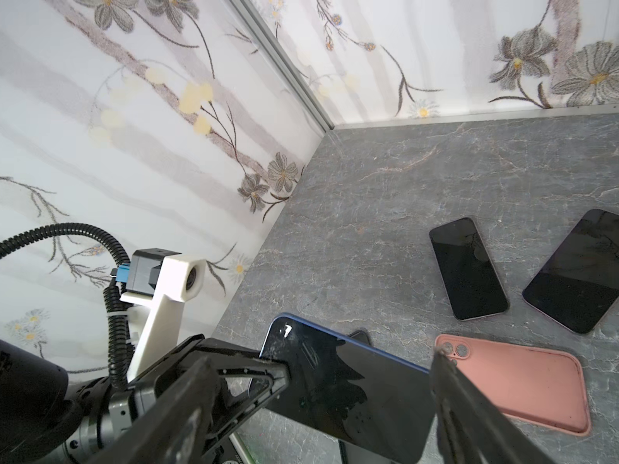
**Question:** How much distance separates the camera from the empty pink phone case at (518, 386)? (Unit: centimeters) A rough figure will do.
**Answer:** 30 centimeters from the camera.

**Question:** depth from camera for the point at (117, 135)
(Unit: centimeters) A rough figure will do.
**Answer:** It's about 52 centimeters away.

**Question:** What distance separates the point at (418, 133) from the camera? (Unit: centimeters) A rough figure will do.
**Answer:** 57 centimeters or so.

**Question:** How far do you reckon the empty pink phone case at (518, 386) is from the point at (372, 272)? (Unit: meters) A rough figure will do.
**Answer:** Roughly 0.24 meters in a straight line.

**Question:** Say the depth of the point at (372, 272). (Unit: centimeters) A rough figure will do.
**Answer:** About 49 centimeters from the camera.

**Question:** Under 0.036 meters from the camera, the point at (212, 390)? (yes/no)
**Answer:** No

